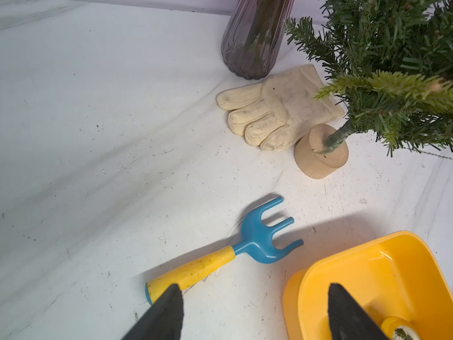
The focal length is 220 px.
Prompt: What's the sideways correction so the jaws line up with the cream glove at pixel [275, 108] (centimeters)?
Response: For the cream glove at pixel [275, 108]: 2.9 centimeters right.

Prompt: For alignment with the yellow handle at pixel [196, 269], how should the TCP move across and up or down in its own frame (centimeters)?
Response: The alignment correction needed for the yellow handle at pixel [196, 269] in the tool frame is 7.2 centimeters left and 12.2 centimeters down.

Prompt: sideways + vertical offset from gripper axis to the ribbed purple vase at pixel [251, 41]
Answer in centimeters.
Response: The in-plane displacement from the gripper axis to the ribbed purple vase at pixel [251, 41] amounts to 1.3 centimeters left and 9.9 centimeters up.

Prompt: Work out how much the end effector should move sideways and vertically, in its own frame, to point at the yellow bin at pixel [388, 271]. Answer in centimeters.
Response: The in-plane displacement from the gripper axis to the yellow bin at pixel [388, 271] amounts to 21.5 centimeters right and 22.2 centimeters down.

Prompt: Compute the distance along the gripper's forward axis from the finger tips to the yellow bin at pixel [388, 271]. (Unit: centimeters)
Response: Close to 19.8 centimeters.

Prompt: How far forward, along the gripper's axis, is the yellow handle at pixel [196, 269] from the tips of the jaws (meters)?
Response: 0.117 meters forward.

